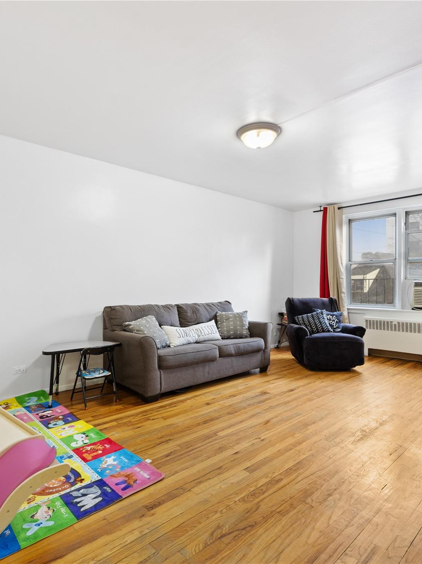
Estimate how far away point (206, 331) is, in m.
4.42
